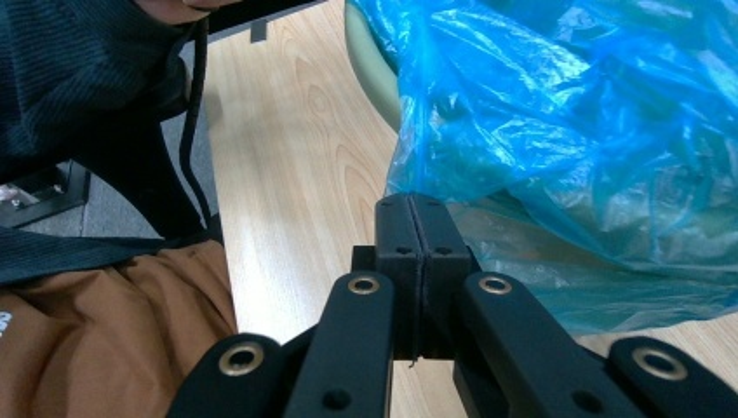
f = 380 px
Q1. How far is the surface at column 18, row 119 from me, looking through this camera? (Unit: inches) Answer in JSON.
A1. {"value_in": 11.8}

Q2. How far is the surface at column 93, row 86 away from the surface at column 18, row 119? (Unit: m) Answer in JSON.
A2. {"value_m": 0.074}

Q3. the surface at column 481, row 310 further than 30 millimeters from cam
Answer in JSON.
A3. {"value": true}

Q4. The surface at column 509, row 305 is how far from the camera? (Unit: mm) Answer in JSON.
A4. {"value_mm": 65}

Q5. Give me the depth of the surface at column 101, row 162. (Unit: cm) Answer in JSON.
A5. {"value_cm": 41.6}

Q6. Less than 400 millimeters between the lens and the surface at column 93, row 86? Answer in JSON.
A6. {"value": true}

